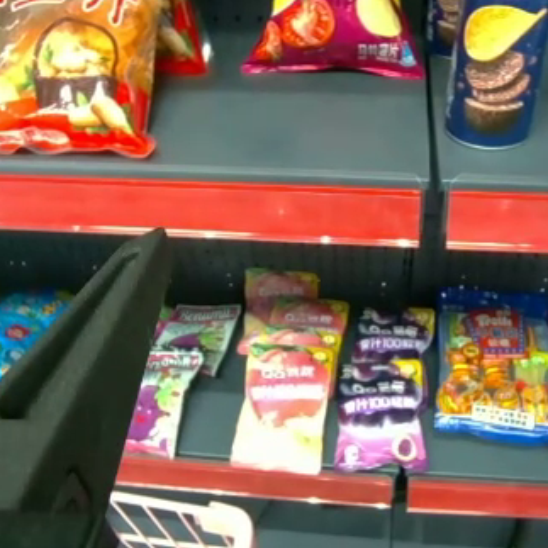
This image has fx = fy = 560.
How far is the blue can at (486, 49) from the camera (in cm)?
38.0
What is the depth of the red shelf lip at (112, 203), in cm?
41.5
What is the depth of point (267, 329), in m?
0.784
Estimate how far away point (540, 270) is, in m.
0.811
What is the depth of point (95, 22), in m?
0.422
